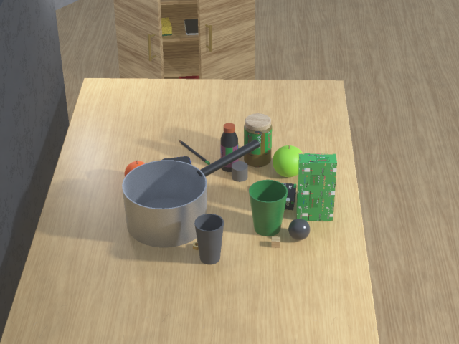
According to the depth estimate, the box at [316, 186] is 2.3 m from the camera.
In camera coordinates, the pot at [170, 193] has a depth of 2.4 m.
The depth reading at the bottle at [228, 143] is 2.4 m.
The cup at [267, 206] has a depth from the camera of 2.2 m.
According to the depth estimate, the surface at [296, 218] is 2.2 m from the camera.
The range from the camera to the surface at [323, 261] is 2.2 m.
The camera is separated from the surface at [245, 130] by 2.5 m.
